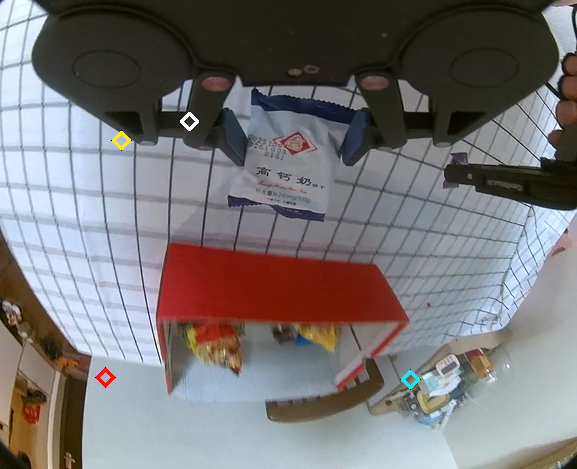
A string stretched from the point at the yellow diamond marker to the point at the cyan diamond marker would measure 1060 millimetres.
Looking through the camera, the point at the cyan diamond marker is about 798 millimetres away.
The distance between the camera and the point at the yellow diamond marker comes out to 204 millimetres.
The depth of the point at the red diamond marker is 831 millimetres.
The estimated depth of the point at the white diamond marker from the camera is 73 millimetres.
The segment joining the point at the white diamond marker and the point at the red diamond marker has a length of 1328 millimetres.
